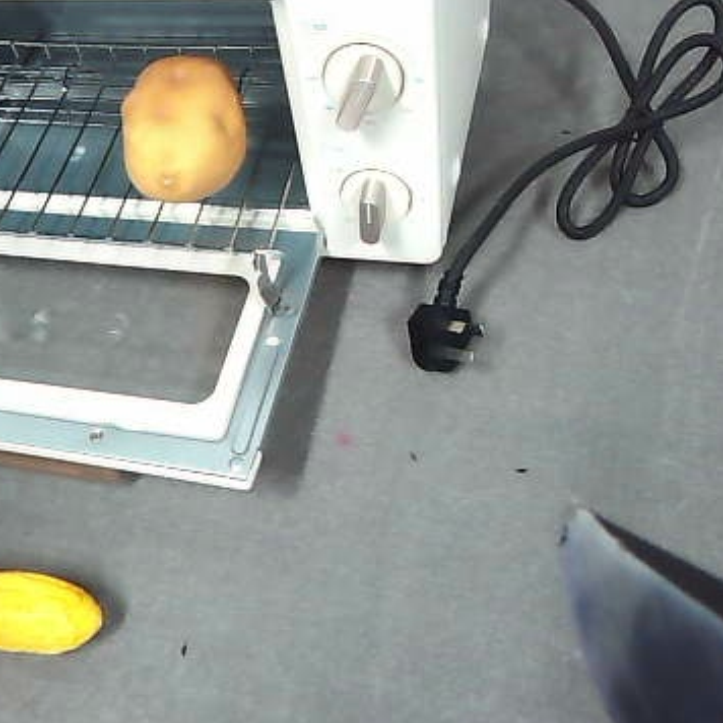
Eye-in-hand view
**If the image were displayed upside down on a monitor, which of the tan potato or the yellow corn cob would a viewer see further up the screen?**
The yellow corn cob.

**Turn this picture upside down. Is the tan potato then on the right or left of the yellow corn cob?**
Left.

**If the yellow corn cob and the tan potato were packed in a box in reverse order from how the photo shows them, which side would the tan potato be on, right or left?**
Left.

